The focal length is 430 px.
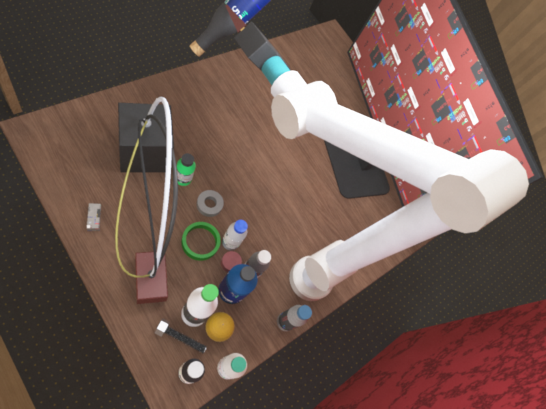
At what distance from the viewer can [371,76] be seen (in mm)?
1177

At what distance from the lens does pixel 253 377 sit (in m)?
1.769

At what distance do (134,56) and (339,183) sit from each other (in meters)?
1.519

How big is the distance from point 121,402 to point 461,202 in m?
1.517

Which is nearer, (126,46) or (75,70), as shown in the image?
(75,70)

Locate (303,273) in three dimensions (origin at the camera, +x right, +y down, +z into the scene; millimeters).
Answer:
(76, 172, 1064)

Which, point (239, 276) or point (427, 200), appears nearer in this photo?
point (427, 200)

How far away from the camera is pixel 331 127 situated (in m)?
0.721

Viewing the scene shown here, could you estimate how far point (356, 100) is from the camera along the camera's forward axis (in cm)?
141.1

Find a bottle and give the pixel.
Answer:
[191,371]

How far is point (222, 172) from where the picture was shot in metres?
1.160

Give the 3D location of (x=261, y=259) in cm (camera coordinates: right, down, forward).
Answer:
(-2.5, 12.3, 95.4)

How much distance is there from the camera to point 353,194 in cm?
124.4

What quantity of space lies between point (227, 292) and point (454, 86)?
0.664 m

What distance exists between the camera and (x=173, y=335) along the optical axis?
3.092ft

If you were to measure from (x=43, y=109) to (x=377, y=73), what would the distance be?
2.863 feet

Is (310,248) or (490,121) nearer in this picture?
(490,121)

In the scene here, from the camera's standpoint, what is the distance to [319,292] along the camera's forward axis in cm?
106.6
